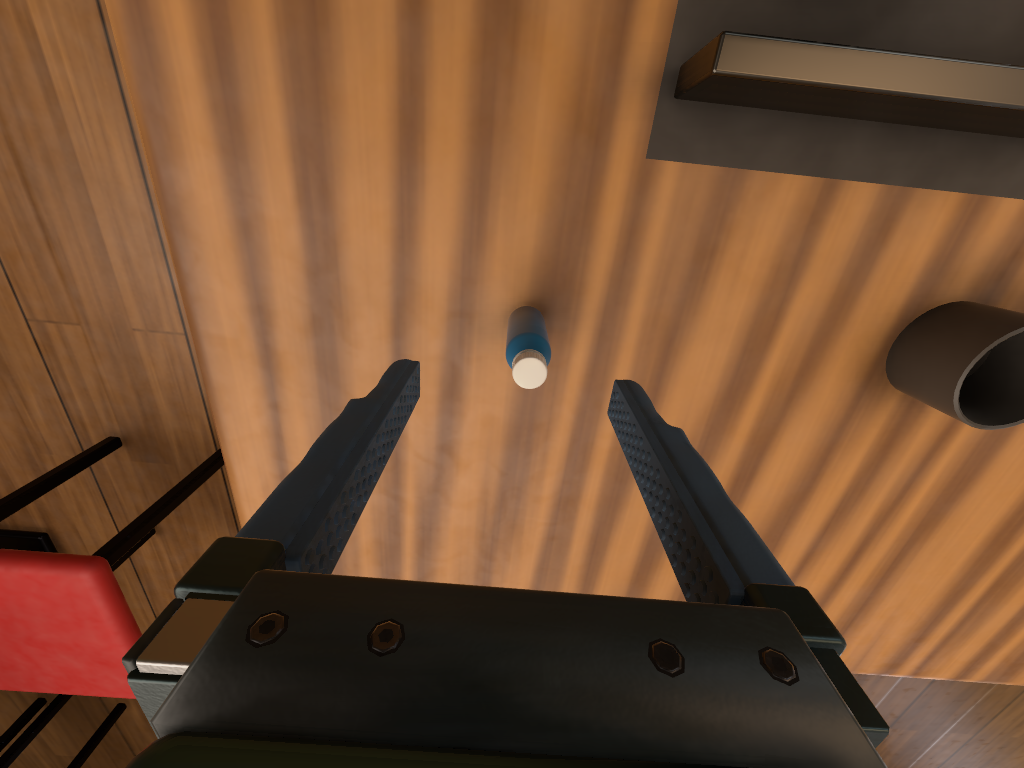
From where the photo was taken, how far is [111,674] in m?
0.911

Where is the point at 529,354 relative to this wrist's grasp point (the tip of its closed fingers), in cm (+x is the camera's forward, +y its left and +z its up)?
(3.1, -0.7, 1.6)

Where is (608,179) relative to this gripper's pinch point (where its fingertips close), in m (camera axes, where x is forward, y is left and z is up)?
(0.073, -0.057, 0.127)

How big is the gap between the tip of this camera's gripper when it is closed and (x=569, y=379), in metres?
0.137

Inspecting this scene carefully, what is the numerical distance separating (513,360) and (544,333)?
3.4 centimetres

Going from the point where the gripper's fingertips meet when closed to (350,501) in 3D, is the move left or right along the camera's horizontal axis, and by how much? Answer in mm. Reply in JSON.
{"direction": "left", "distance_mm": 41}

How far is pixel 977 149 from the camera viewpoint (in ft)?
0.763

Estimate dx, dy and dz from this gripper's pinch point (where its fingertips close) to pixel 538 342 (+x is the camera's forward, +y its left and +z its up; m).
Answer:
(0.046, -0.013, 0.024)

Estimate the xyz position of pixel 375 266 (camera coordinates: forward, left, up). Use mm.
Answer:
(265, 92, 79)

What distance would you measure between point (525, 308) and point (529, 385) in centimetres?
8.3

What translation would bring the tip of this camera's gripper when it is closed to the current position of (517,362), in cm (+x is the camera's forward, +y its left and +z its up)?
(2.8, -0.1, 1.2)

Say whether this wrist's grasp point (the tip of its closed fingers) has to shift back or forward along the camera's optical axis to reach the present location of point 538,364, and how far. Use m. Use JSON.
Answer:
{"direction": "forward", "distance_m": 0.028}

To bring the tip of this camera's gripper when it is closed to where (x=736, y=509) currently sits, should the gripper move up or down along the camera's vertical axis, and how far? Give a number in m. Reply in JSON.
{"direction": "down", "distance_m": 0.029}

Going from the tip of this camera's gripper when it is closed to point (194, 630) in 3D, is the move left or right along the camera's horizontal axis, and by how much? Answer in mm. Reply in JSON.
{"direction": "left", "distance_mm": 48}

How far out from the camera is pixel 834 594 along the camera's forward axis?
1.291 feet

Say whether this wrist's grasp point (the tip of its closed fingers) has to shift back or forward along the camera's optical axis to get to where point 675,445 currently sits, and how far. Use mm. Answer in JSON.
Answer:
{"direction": "back", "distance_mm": 48}

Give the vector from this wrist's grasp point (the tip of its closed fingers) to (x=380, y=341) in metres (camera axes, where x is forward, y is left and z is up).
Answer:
(0.119, 0.097, 0.033)

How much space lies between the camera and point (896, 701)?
5.728ft

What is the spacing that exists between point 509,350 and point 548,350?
0.85 inches

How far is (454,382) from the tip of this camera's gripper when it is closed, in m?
0.140
